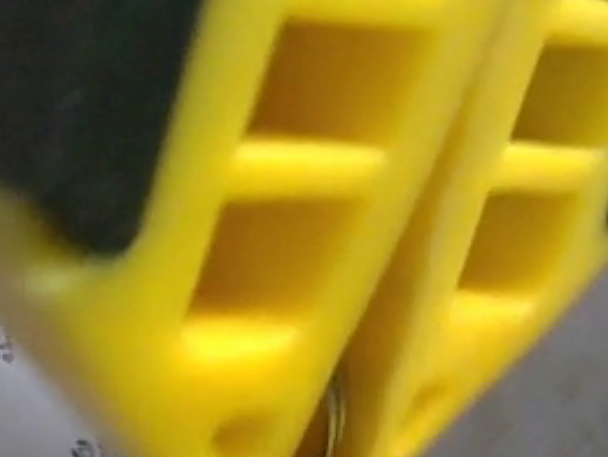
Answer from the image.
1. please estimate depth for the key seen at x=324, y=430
7.0 cm
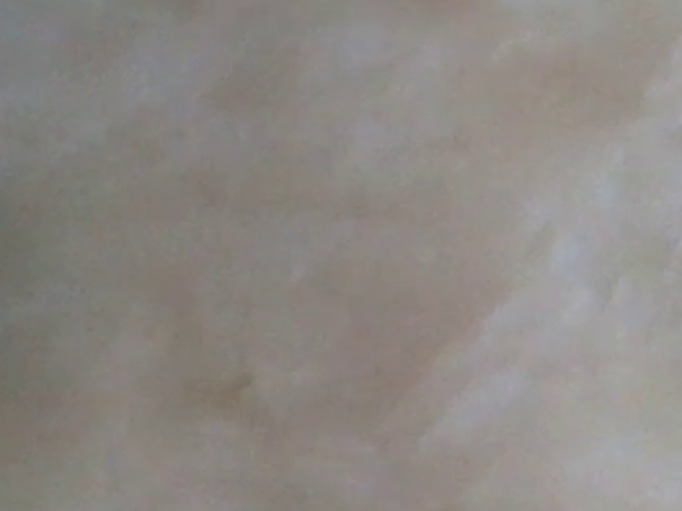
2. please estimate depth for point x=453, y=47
27.8 cm
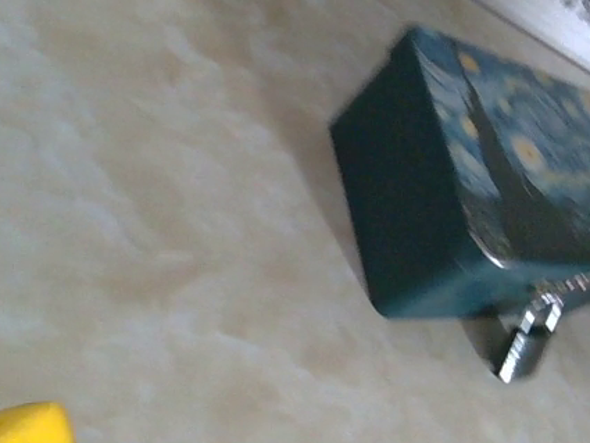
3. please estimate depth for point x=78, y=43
25.7 cm
